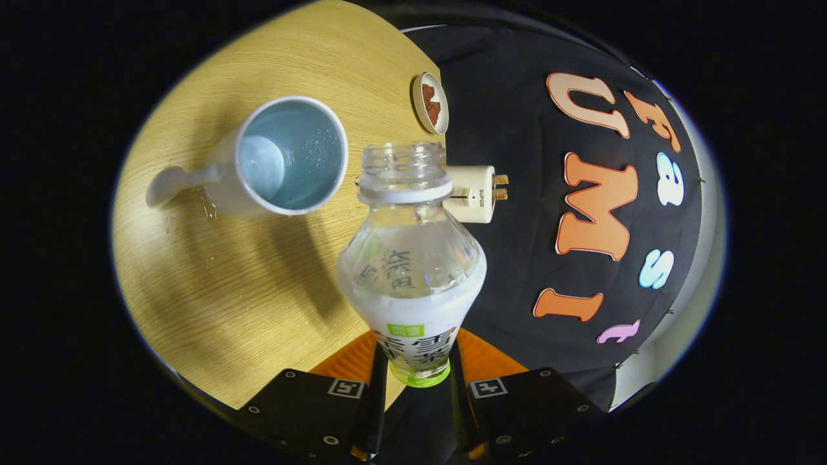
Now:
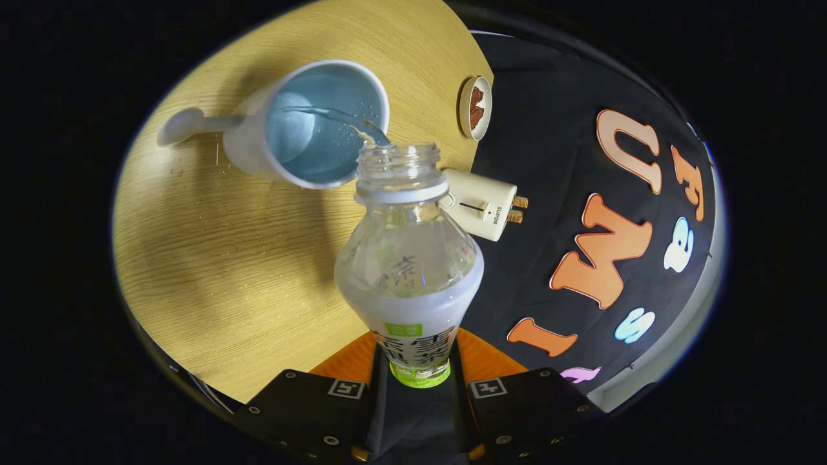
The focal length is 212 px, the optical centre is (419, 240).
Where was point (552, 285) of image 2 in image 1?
[559, 250]
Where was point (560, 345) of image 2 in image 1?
[589, 307]
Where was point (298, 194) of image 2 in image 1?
[287, 227]
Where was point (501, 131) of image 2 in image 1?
[461, 119]
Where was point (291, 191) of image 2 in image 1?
[280, 226]
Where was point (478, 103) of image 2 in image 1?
[432, 99]
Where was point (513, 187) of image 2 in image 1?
[489, 168]
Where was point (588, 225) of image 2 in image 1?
[574, 184]
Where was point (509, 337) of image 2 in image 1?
[535, 313]
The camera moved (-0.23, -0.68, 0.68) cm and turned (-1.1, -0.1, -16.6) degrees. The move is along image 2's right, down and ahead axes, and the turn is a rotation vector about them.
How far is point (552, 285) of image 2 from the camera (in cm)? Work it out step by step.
Same point in image 1: (559, 250)
Lens distortion: too large to triangulate
Estimated depth: about 56.1 cm
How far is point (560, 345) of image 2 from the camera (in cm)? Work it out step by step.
Same point in image 1: (589, 307)
Lens distortion: too large to triangulate
Estimated depth: about 56.4 cm
